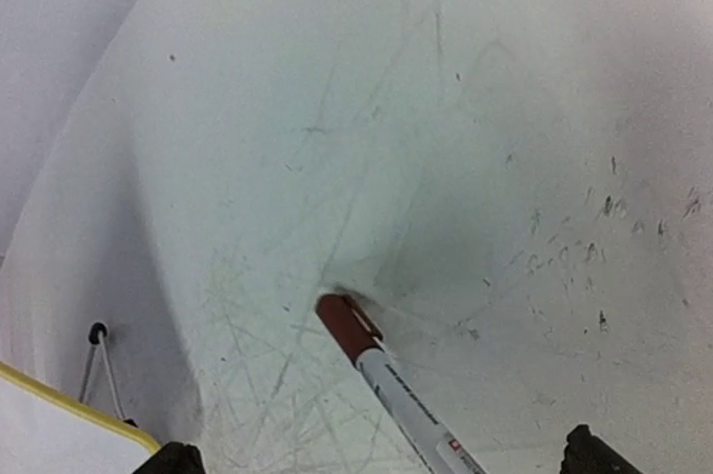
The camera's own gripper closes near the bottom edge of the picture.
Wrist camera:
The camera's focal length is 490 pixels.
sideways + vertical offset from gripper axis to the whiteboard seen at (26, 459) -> Shift 8.1 inches left and 5.0 inches down.
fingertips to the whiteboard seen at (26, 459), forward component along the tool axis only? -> Around 2.7 inches forward.
